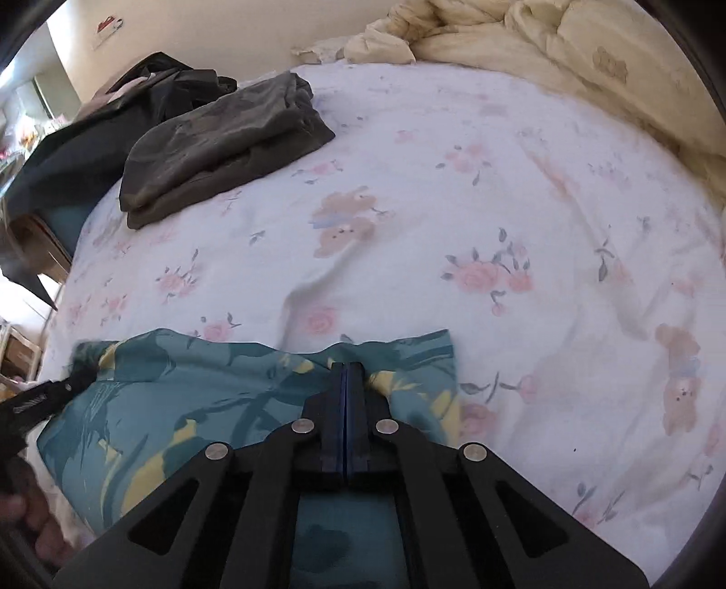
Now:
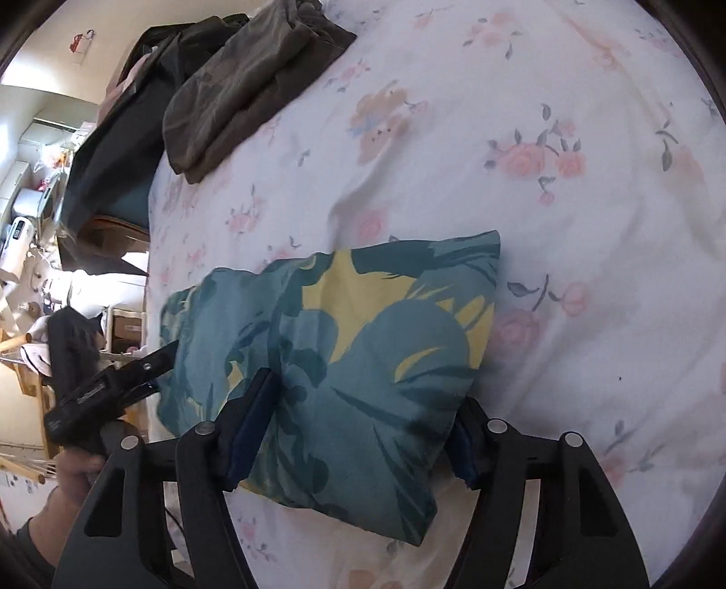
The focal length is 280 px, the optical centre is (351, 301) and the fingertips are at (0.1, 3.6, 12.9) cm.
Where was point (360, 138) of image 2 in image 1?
[320, 232]
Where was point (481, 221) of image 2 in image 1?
[434, 325]
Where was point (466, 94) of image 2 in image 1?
[431, 212]
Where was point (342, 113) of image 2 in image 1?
[306, 204]
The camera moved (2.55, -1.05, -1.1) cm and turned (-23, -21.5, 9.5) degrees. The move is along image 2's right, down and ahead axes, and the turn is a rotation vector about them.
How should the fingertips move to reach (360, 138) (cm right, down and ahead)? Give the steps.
Match in image 1: (320, 232)
Lens distortion: too large to triangulate
Estimated depth ≈ 16.6 cm
Right of the camera ≈ 0.6 cm
Down from the camera ≈ -11.1 cm
Offset = (right, down, depth) − fingertips = (0.6, -11.1, 16.6) − (0.1, 3.6, 12.9) = (0.5, -14.7, 3.7) cm
If I closed now, would that point be between the fingertips? no
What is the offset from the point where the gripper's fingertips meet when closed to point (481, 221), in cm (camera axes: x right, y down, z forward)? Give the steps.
Match in image 1: (434, 325)
Lens distortion: too large to triangulate
Estimated depth ≈ 11.1 cm
Right of the camera ≈ 5.7 cm
Down from the camera ≈ -3.5 cm
Offset = (right, down, depth) − fingertips = (5.7, -3.5, 11.1) − (0.1, 3.6, 12.9) = (5.6, -7.1, -1.8) cm
If I closed now, would that point be between the fingertips? no
